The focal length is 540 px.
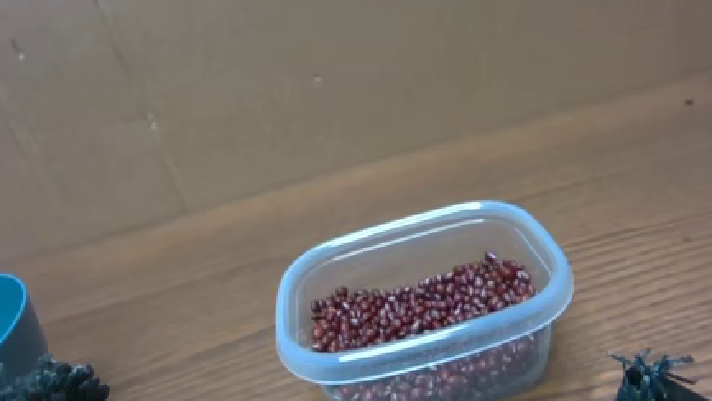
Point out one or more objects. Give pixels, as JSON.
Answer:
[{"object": "clear plastic tub", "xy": [405, 229]}]

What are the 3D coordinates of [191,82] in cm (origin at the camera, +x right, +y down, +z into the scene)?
(-17.9, -12.8, 58.0)

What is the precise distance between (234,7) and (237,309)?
1.019ft

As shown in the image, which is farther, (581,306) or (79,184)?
(79,184)

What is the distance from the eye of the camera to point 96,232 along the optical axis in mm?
647

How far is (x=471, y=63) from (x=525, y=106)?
8.6cm

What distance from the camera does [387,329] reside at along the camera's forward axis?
12.69 inches

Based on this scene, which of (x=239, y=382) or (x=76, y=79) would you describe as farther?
(x=76, y=79)

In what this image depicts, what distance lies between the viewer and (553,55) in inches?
23.59

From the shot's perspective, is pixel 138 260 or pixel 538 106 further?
pixel 538 106

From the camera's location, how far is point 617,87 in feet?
2.043

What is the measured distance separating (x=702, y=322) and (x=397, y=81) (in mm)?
387

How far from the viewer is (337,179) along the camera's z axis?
615 mm

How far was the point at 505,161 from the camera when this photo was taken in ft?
1.802

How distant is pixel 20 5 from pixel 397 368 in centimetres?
53.0

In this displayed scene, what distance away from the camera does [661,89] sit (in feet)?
1.978

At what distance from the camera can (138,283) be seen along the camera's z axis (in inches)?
20.70

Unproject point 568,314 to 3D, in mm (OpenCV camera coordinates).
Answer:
(136, 73, 341)
